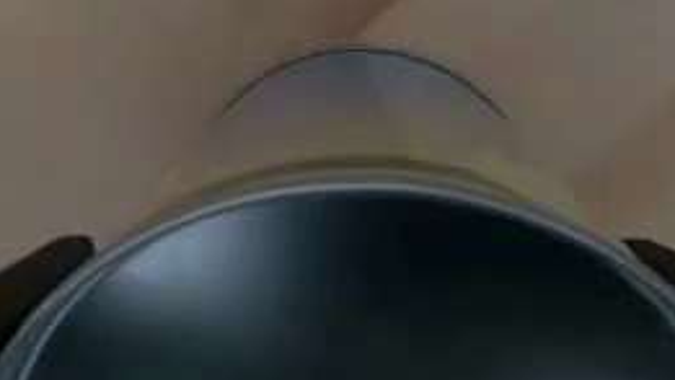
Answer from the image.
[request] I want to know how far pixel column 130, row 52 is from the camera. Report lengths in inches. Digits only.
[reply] 6.5
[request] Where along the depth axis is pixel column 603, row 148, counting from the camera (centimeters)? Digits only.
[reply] 16.9
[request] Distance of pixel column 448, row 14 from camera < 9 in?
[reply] yes
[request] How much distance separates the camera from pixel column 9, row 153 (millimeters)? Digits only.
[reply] 171
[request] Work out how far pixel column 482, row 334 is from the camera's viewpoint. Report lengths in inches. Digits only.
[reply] 2.9
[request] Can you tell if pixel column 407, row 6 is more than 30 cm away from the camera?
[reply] no
